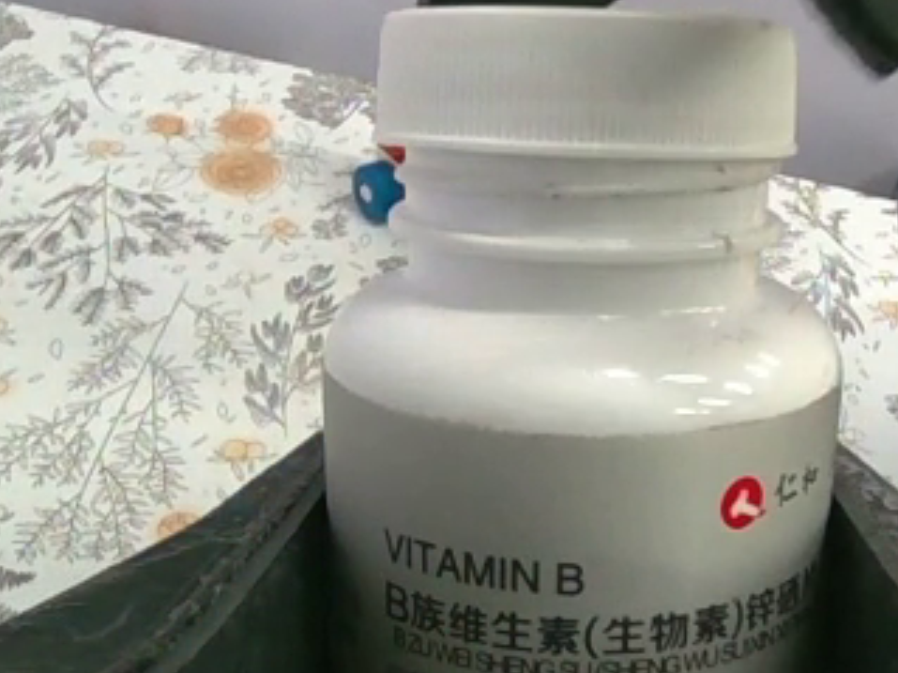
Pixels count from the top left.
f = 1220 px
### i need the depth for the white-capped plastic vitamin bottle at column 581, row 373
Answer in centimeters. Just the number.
10

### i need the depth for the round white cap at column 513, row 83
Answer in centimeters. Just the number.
10

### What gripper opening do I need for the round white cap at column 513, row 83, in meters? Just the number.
0.01

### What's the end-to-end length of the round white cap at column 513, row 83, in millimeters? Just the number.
35

